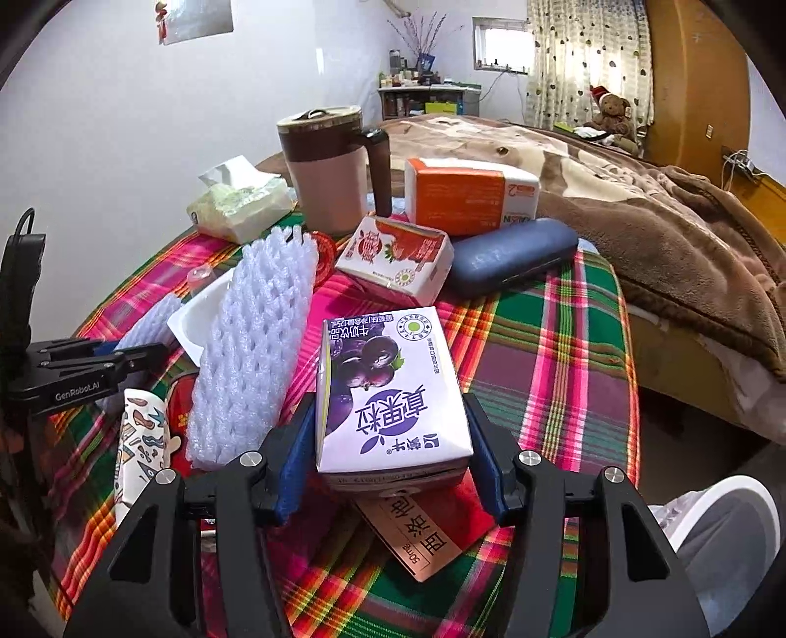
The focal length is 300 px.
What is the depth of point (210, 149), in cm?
106.7
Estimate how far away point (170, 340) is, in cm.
19.7
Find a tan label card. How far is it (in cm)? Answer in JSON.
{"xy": [422, 545], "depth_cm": 9.7}
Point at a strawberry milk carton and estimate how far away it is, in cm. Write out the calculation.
Location: (398, 259)
Endpoints: (345, 246), (447, 273)
Apparent size = √((447 − 345)² + (273 − 246)²) = 106 px
Real size ≈ 7.7 cm
Distance from the camera = focal length × real size / apparent size = 300 × 7.7 / 106 = 21.8 cm
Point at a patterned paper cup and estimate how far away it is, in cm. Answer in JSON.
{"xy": [143, 441], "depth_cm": 10.6}
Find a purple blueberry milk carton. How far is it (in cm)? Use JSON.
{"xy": [393, 392], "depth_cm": 10.2}
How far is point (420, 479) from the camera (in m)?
0.093
